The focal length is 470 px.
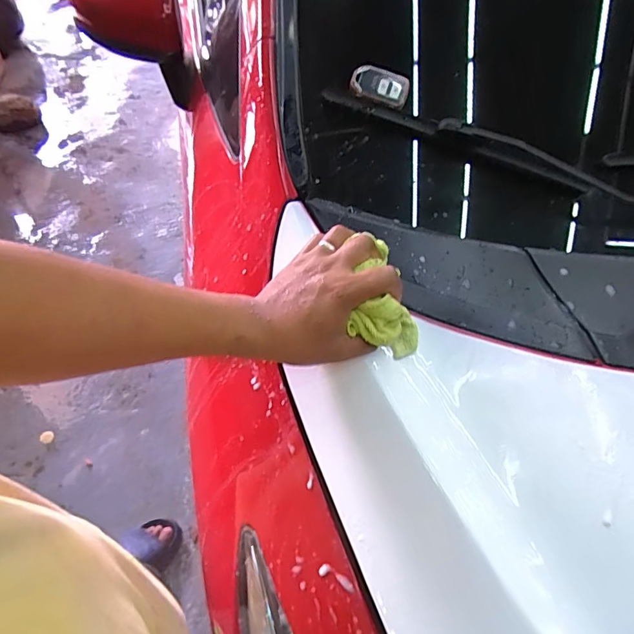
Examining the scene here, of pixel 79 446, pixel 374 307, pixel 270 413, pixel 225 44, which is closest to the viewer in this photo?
pixel 374 307

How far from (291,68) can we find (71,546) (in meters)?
0.52

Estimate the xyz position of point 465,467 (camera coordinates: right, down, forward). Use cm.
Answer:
(13.5, 13.6, 42.3)

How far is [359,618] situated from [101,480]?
110.1 centimetres

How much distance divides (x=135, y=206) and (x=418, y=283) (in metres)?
1.83

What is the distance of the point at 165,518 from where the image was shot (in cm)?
123.9

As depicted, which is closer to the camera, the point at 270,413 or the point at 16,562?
the point at 16,562

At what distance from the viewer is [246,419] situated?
514mm

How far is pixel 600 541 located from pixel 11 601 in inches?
17.14

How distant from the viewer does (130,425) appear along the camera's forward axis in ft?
4.61

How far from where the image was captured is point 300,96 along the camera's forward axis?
554mm

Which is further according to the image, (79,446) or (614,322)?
(79,446)

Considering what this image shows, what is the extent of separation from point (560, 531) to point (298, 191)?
0.41 metres

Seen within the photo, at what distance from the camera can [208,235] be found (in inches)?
25.52

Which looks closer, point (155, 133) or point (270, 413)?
point (270, 413)

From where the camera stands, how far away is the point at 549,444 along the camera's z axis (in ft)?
1.41

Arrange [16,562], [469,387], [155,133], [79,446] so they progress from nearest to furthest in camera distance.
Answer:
[16,562]
[469,387]
[79,446]
[155,133]

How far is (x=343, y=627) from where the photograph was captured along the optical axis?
0.42 metres

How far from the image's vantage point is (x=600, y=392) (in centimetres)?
44.2

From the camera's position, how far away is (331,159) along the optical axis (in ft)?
1.87

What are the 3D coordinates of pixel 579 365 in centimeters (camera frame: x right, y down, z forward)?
(25.4, 4.7, 45.0)

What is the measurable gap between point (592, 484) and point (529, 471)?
0.06 meters

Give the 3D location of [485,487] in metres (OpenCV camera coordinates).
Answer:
(0.151, 0.153, 0.418)
